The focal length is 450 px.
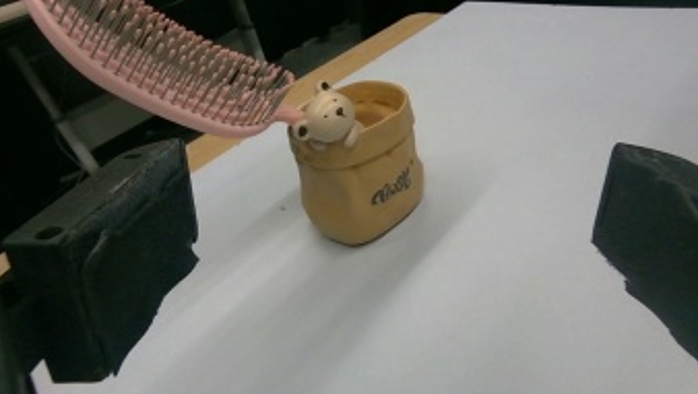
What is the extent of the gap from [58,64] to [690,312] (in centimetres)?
170.8

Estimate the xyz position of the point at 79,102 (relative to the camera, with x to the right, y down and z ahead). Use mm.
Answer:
(-890, -315, 1492)

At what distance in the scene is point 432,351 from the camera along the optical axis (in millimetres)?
222

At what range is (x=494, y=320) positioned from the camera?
226mm

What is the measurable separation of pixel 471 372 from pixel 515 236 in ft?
0.305

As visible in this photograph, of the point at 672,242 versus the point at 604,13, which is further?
the point at 604,13

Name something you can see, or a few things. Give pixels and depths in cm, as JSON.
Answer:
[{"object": "tan pot", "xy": [364, 178], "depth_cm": 26.0}, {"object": "pink hairbrush", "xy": [149, 56], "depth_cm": 19.4}]

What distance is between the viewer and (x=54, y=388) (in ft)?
0.846

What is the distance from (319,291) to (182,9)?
5.575ft

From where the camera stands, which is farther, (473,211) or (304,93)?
(304,93)

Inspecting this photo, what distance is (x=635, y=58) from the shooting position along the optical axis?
39.3cm

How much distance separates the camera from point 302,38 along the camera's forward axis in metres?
2.474

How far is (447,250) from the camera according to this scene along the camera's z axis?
0.885 ft

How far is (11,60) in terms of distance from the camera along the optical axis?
51.86 inches

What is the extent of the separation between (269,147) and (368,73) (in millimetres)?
156

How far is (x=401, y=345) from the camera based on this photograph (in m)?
0.228

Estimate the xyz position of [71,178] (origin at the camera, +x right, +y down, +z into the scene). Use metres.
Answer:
(-1.120, -0.076, 1.835)
